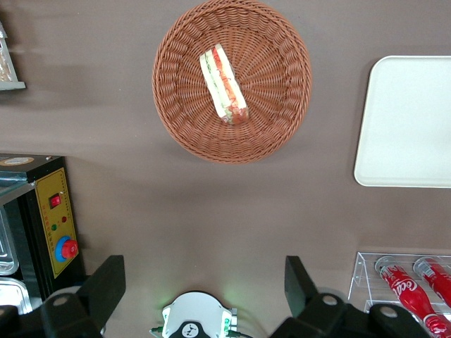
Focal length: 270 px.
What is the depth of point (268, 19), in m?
0.463
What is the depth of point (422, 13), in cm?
49.3
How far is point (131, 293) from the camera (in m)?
0.741
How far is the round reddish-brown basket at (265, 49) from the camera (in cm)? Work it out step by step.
True size ≈ 28.7 cm
Opposite edges: (153, 81), (311, 81)
Size in the image = 311 − 153 = 158 px
Distance = focal length × true size ÷ size in the image = 270 × 28.7 ÷ 158 = 49.0 cm
